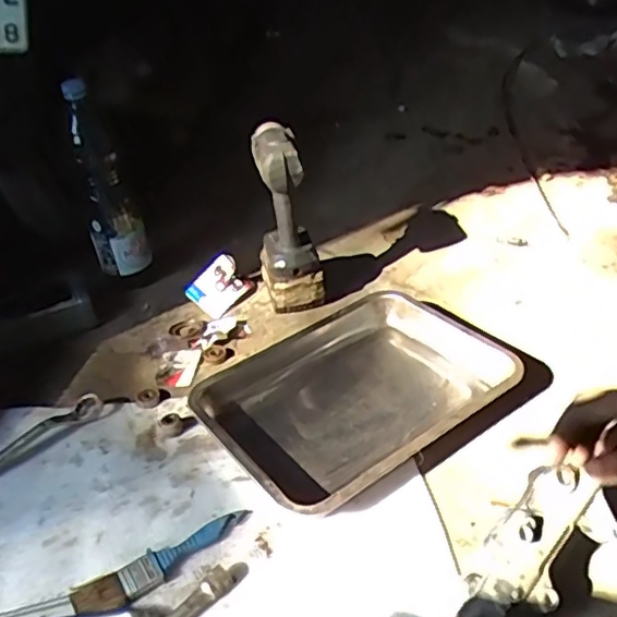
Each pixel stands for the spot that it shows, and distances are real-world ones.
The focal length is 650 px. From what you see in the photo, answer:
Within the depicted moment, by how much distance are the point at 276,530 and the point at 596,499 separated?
31.0cm

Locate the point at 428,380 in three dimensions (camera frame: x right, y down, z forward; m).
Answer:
(0.152, 0.091, 0.823)

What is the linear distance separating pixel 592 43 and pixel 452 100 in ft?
1.356

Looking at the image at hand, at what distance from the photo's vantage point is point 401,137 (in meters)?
1.396

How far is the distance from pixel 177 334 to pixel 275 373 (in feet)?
0.659

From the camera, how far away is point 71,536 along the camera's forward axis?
68.9 centimetres

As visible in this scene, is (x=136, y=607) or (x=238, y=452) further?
(x=238, y=452)

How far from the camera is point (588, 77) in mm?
1502

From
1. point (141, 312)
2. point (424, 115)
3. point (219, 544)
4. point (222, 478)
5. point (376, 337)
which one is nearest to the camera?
point (219, 544)

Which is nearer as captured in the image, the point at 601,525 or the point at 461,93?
the point at 601,525

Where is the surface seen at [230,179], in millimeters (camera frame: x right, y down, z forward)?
(-163, -271, 1370)

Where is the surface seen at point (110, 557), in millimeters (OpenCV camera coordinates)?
(-201, 252, 662)

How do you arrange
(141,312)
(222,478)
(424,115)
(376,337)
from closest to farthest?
1. (222,478)
2. (376,337)
3. (141,312)
4. (424,115)

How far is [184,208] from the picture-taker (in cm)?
116.2

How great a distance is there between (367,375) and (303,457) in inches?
6.27

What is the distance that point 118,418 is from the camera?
841 millimetres

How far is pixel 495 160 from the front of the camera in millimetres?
1300

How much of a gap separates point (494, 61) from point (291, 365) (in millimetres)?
1234

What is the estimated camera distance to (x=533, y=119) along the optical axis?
4.668ft

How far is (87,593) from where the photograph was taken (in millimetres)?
625

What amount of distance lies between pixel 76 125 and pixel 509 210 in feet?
2.415

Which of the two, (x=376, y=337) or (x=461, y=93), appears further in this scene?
(x=461, y=93)

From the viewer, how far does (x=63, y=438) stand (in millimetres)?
811
